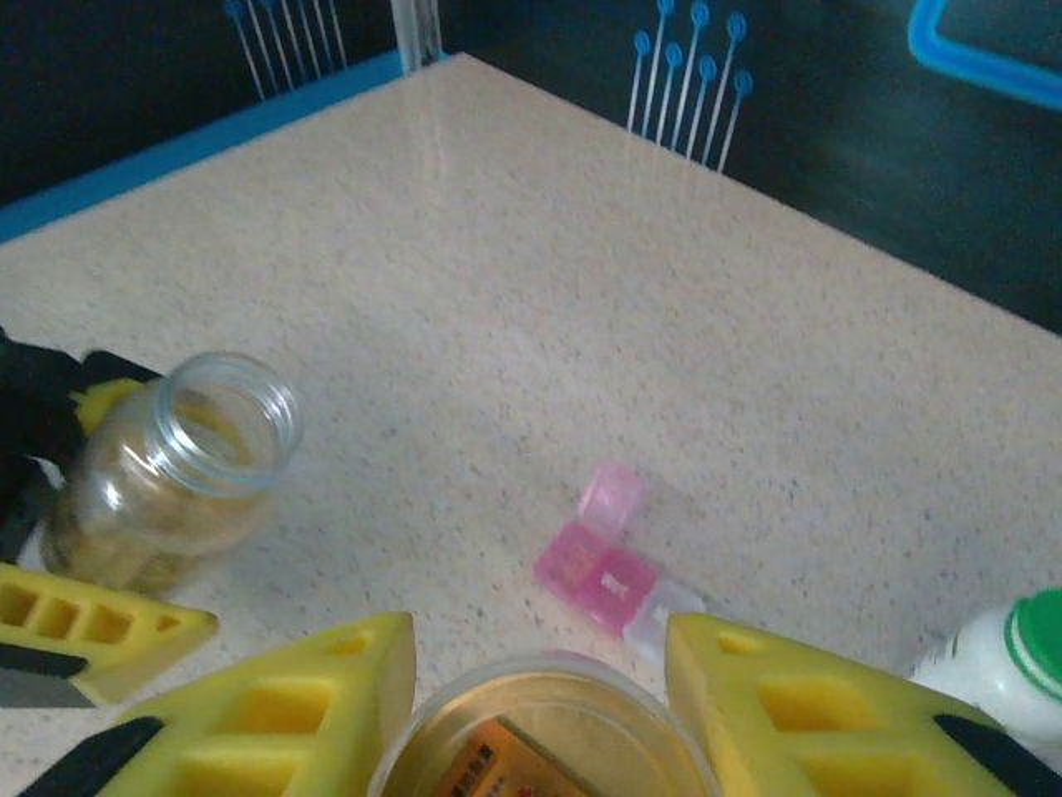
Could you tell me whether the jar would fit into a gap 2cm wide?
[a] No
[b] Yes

a

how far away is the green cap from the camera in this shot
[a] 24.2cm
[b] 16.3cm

a

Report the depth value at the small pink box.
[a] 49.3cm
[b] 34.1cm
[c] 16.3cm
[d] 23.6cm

b

